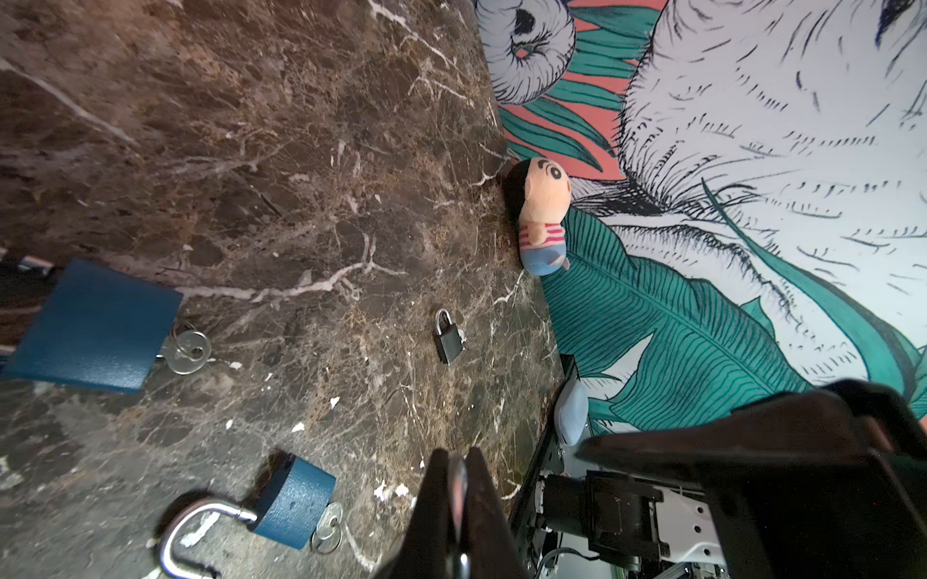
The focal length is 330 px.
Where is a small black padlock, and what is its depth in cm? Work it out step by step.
Position in the image: (448, 340)
Edge pixels: (440, 309), (454, 360)
Size in pixels = √((454 − 440)² + (360 − 309)²) = 53 px
Actual size ≈ 5.2 cm
Distance = focal length × actual size / size in pixels = 330 × 5.2 / 53 = 32.4 cm
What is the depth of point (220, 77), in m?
0.199
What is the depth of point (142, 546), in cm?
14.4
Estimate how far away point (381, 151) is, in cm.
30.7
